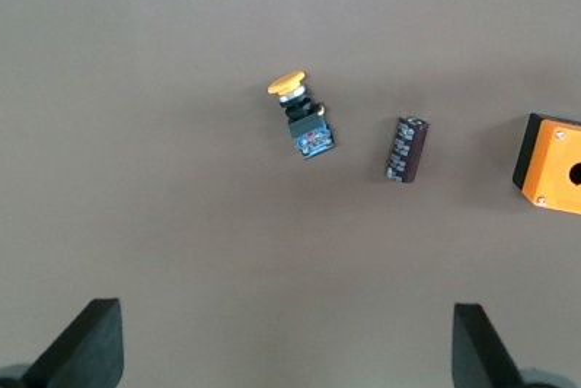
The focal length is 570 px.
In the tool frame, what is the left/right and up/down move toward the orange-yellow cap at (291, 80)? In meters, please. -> In gripper coordinates, pointing the fingers straight at the orange-yellow cap at (291, 80) calls for a shift of 0.021 meters left and 0.045 meters up.
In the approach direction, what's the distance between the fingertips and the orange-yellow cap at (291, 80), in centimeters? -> Along the tool axis, the orange-yellow cap at (291, 80) sits beyond the tool tip by 37.5 centimeters.
